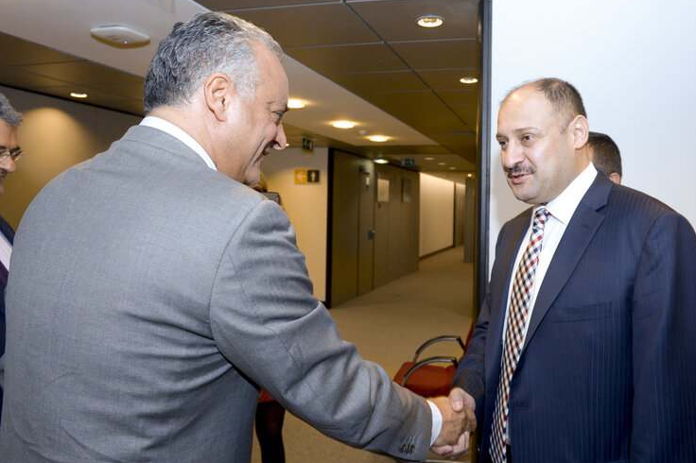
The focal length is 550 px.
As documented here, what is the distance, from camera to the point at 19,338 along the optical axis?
109 cm

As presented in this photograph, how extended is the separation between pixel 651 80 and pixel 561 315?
4.81ft

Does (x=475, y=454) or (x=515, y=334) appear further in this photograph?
(x=475, y=454)

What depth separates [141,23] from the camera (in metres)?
3.29

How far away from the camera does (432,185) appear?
61.4 ft

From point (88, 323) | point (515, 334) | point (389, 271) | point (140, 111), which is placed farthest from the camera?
point (389, 271)

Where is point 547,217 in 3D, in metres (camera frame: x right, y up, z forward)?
(0.62, 0.04, 1.72)

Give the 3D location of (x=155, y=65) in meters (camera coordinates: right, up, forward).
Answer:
(-0.43, 0.37, 1.23)

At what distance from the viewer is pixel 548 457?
1541mm

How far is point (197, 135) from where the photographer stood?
1188 millimetres

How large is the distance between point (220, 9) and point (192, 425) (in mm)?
2696

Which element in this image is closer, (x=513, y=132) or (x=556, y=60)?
(x=513, y=132)

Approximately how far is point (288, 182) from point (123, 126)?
3.33 meters

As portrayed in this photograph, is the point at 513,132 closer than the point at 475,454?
Yes

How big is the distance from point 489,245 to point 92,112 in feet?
18.0

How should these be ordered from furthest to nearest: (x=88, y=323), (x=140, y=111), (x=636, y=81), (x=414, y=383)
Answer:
(x=140, y=111) → (x=414, y=383) → (x=636, y=81) → (x=88, y=323)

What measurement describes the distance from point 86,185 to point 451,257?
1806 centimetres

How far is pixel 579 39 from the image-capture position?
2473 mm

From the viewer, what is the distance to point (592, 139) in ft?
7.67

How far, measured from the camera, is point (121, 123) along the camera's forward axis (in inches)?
271

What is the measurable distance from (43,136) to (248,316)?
18.9 ft

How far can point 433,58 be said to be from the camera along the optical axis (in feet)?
12.6

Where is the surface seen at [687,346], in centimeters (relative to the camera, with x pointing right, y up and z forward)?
(86, -29, 140)
